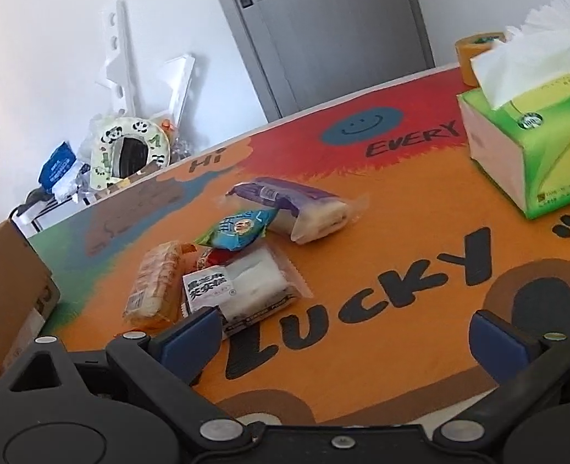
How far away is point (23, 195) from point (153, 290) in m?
2.42

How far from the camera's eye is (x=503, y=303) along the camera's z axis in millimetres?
190

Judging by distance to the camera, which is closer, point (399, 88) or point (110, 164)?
point (399, 88)

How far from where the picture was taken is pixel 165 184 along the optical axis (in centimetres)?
54.7

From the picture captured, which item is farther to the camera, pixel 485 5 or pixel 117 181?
pixel 117 181

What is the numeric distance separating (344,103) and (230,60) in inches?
57.84

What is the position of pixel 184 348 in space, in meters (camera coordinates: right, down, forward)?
(-0.030, 0.034, 0.115)

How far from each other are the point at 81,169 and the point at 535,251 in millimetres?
1976

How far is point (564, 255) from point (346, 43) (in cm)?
183.2

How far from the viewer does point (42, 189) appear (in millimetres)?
2042

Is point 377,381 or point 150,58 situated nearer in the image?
point 377,381

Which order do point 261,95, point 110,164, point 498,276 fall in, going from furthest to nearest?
1. point 261,95
2. point 110,164
3. point 498,276

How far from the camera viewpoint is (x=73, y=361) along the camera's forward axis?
8.3cm

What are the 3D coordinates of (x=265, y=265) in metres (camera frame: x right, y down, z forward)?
(-0.013, 0.021, 0.259)

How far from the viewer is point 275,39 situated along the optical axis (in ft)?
5.81

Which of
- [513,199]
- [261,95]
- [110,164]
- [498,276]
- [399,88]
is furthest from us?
[261,95]

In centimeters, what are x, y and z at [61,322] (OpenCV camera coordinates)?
(-22.4, 9.0, 35.9)

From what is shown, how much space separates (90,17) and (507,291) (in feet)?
6.92

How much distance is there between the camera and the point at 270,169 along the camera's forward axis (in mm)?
444

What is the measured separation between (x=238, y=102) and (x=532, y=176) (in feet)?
6.09

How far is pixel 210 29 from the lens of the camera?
1.73 metres

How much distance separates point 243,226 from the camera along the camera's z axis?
11.41 inches

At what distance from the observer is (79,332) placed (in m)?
0.33
